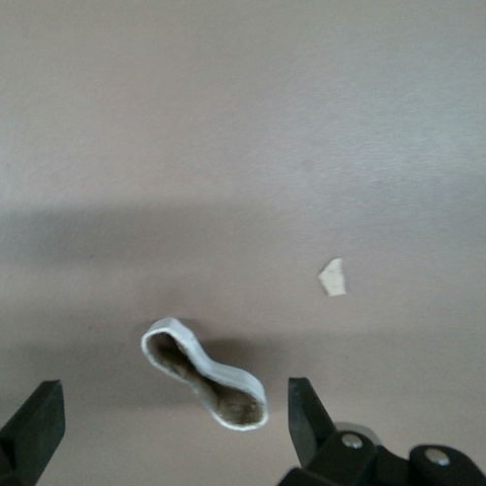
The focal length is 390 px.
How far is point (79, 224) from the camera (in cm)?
20.2
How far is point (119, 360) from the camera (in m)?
0.211
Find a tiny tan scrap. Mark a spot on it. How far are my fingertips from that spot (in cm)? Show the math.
Where the fingertips would meet: pixel (176, 387), depth: about 16.4 cm
Tiny tan scrap: pixel (334, 277), depth: about 19.7 cm
Ahead = object depth - fingertip depth = 19.7 - 16.4 = 3.3 cm
Right of the fingertips: about 7.8 cm
Down from the fingertips: about -4.3 cm
Straight-line distance = sqrt(ahead^2 + right^2 + down^2) = sqrt(3.3^2 + 7.8^2 + (-4.3)^2) = 9.5 cm
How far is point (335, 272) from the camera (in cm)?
19.7
